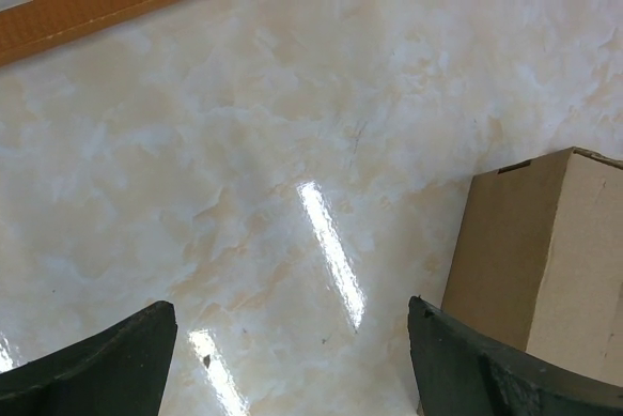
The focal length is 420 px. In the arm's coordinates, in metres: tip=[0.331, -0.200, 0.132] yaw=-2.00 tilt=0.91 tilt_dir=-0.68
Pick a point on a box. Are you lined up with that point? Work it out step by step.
Box: pixel (535, 278)
Where the gripper would land if it went straight down: (236, 288)
Offset right in the image ≈ 0.145 m
Offset up in the image ≈ 0.007 m
Image right, in the arm's axes = (cos(yaw), sin(yaw)) = (cos(-2.00), sin(-2.00)) = (-0.416, -0.909)
Image up, in the arm's axes = (-sin(yaw), cos(yaw)) = (0.909, -0.416)
Move = offset right * image right + offset up * image up = 0.145 * (-0.416, -0.909) + 0.007 * (0.909, -0.416) = (-0.054, -0.135) m
Goal = tip + move = (0.331, -0.200) + (-0.054, -0.135) = (0.277, -0.335) m
Length of the move = sqrt((-0.054)^2 + (-0.135)^2) = 0.145 m
Lined up (within 0.02 m)? 0.145 >= 0.02, so no
